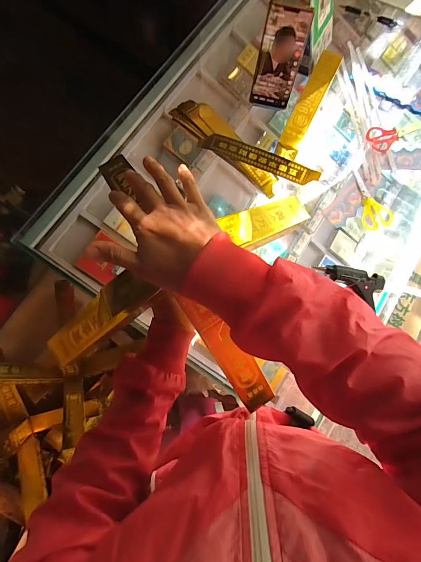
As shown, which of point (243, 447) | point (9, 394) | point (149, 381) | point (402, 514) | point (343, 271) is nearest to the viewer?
point (402, 514)

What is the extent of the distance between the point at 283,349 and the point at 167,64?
65.1 cm

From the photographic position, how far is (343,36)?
77.4 centimetres

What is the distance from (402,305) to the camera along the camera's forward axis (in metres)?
0.78

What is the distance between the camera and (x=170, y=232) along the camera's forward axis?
11.39 inches

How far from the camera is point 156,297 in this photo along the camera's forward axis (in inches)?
14.14

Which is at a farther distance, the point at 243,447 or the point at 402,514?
the point at 243,447

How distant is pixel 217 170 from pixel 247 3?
0.39 m

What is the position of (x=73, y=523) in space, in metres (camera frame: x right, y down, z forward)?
(-0.131, 0.230, 0.303)

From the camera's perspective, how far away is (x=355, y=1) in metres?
0.80

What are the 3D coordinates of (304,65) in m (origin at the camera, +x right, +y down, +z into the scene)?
(0.182, -0.418, 0.612)

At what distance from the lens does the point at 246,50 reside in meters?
0.68

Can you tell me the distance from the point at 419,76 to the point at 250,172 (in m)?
0.62

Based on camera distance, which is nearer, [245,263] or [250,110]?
[245,263]

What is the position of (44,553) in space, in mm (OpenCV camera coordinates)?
(-147, 240, 280)

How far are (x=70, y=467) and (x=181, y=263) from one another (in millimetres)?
254

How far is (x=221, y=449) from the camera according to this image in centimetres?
28.7

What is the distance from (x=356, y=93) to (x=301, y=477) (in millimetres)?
689

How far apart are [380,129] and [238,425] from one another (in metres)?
0.61

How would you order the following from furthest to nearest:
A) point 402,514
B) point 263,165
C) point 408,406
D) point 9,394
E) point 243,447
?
point 9,394, point 263,165, point 243,447, point 408,406, point 402,514

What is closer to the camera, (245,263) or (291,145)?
(245,263)

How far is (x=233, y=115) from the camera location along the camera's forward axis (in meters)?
0.68

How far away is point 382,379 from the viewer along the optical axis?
249mm
